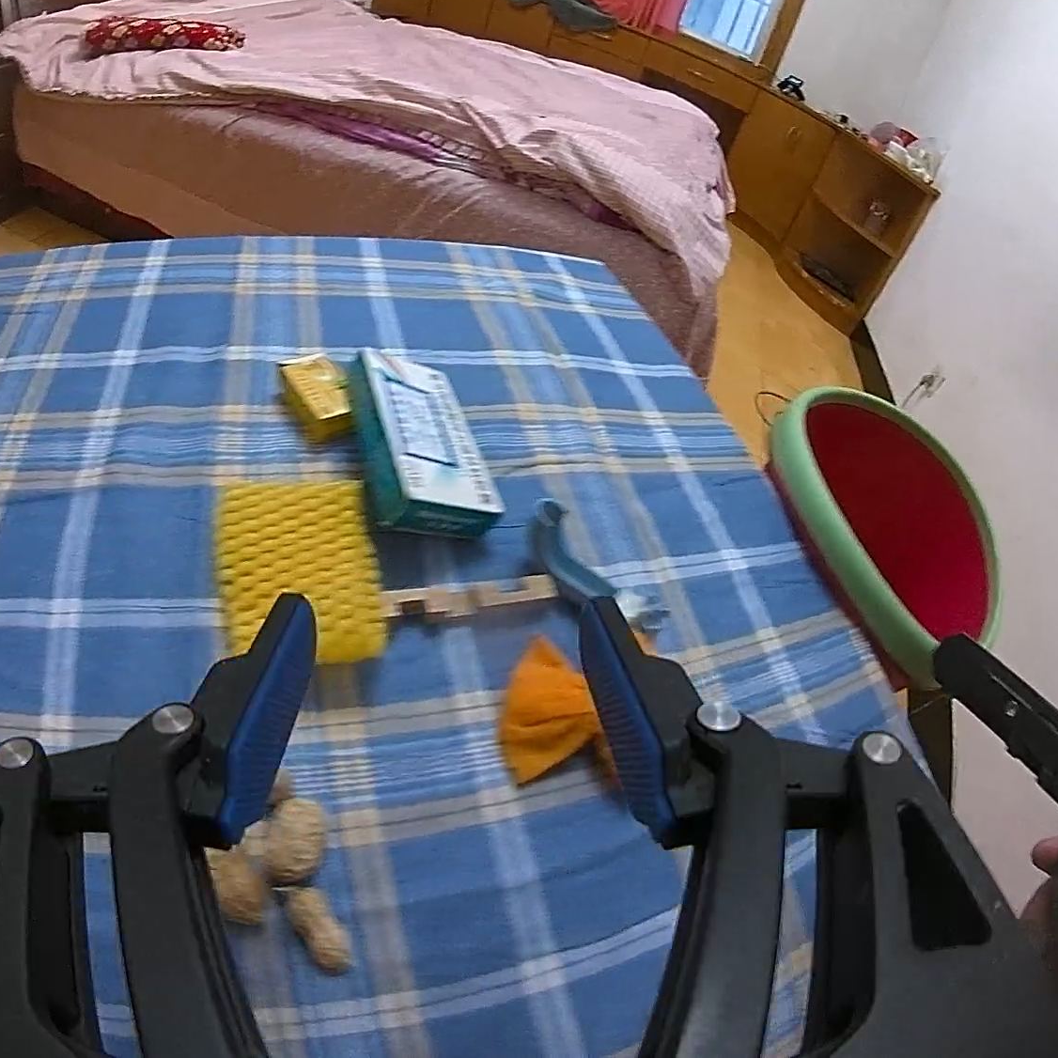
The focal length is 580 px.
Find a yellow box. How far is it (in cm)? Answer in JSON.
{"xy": [312, 381], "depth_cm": 26.7}
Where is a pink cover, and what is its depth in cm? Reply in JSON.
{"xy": [636, 147], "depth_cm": 82.0}
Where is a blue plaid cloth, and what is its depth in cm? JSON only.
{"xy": [4, 564], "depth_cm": 18.1}
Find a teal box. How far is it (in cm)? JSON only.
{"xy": [427, 478], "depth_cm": 22.2}
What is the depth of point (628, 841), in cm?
16.7
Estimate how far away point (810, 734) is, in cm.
20.7
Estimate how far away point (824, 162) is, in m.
2.003
